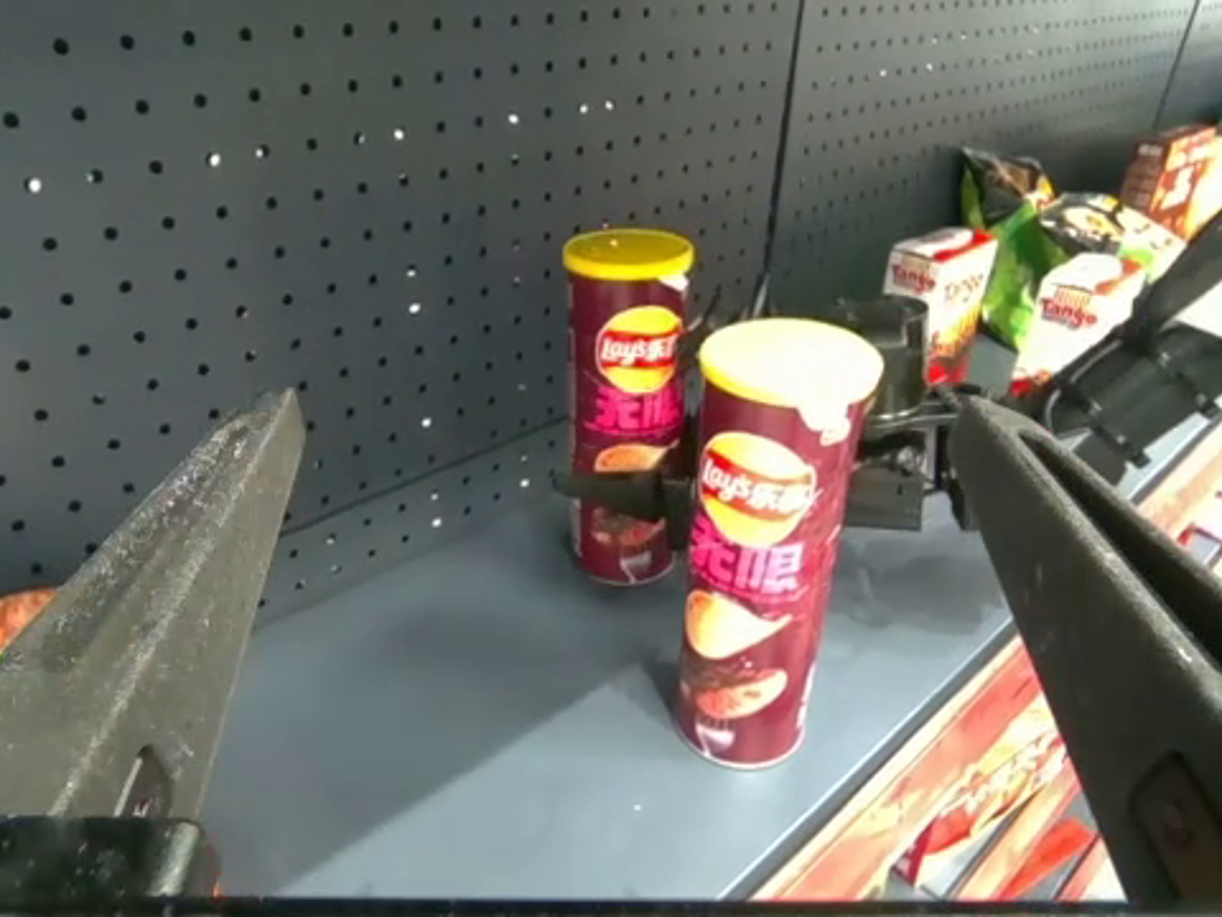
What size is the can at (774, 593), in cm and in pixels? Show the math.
Actual span: about 21.8 cm
Opposite edges: (762, 765), (794, 320)
Apparent span = sqrt((794 - 762)^2 + (765 - 320)^2) = 446 px
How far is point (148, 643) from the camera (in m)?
0.080
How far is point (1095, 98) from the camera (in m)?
1.019
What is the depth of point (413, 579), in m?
0.557
